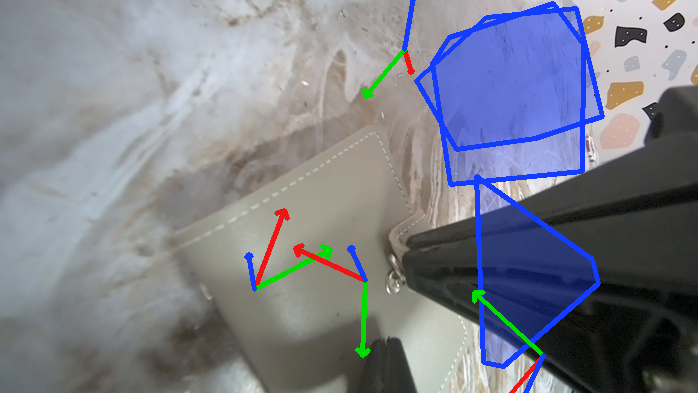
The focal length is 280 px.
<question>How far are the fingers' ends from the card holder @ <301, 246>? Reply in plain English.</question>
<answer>The Euclidean distance from the gripper fingertips to the card holder @ <301, 246> is 0.046 metres.</answer>
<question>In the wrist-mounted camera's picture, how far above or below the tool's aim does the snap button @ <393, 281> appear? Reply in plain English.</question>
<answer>Aligning the fingers with the snap button @ <393, 281>, as seen in the wrist camera, takes a vertical move of 0.015 metres up.</answer>
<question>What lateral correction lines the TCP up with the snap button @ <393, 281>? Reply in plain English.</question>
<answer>The lateral shift required before the jaws line up with the snap button @ <393, 281> is 0.004 metres to the right.</answer>
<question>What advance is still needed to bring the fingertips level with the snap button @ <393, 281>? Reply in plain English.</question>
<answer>Ignoring sideways offset, the snap button @ <393, 281> is ahead of the fingertips along the gripper's pointing direction by 0.018 metres.</answer>
